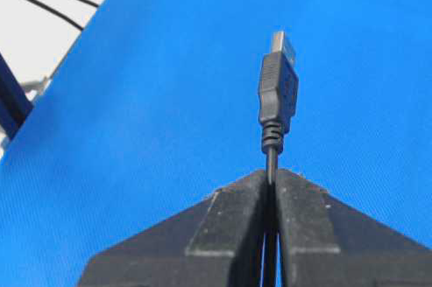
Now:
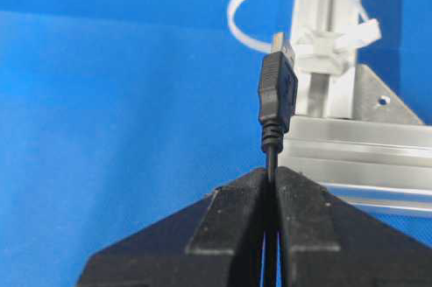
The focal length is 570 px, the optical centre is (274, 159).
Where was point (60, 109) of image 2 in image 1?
out of view
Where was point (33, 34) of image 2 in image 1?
out of view
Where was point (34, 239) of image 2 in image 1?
out of view
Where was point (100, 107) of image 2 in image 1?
out of view
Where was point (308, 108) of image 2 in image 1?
out of view
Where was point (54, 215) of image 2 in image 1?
out of view
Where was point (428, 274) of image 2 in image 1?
on the gripper
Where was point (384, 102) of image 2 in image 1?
out of view
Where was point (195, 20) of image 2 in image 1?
out of view
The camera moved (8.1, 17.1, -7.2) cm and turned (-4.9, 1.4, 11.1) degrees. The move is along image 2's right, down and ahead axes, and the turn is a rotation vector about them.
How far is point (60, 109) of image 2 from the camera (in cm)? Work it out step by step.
In image 1: out of view, so can't triangulate
Depth by eye ≈ 26.7 cm
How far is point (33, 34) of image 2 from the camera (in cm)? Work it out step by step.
In image 1: out of view, so can't triangulate
Depth by eye ≈ 28.7 cm
